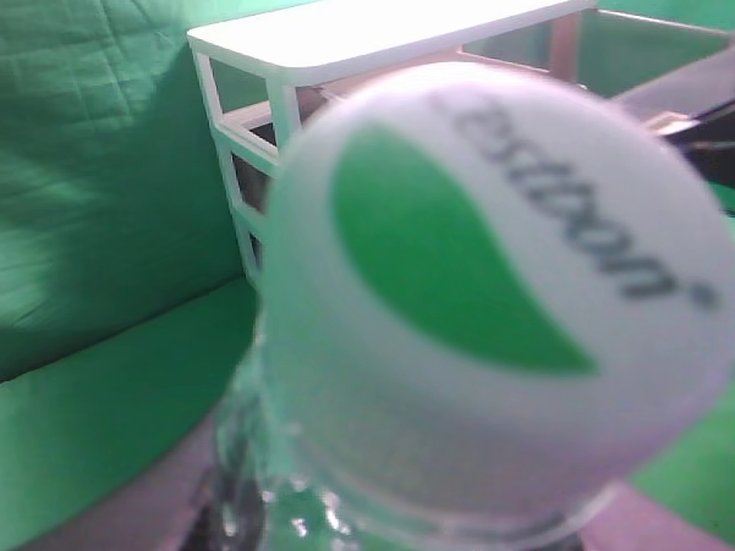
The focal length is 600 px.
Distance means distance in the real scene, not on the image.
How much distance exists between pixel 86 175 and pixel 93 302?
0.140 metres

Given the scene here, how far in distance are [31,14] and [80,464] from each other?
553 millimetres

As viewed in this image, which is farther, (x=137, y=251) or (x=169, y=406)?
(x=137, y=251)

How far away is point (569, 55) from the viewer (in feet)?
1.912

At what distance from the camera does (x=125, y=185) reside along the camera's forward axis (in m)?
0.633

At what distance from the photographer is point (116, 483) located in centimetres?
10.2

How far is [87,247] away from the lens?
2.085 feet

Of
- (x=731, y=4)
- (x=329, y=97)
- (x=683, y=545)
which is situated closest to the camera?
(x=683, y=545)

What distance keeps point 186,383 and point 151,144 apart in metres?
0.250

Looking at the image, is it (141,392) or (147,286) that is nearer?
(141,392)

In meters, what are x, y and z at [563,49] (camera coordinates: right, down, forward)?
(0.187, -0.217, 0.574)

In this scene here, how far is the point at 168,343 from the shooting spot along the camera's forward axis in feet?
2.154

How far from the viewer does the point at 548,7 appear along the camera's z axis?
0.535m

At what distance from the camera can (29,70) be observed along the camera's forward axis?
53.6cm

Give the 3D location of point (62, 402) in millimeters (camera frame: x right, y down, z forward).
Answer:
(-296, 123, 593)

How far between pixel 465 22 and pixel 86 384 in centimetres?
50.0

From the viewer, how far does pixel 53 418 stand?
0.573m

